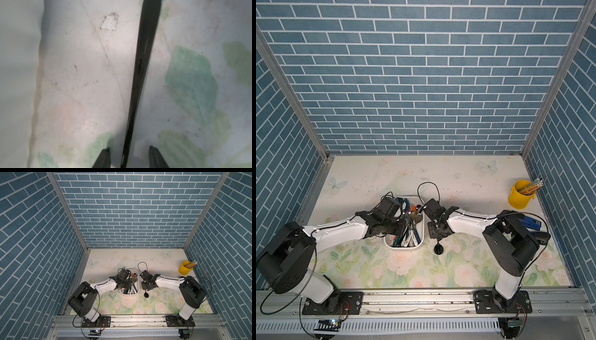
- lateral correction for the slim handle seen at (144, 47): Right
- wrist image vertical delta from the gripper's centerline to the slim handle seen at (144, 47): Up: 0.066 metres
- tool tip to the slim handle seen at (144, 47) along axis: 0.021 metres
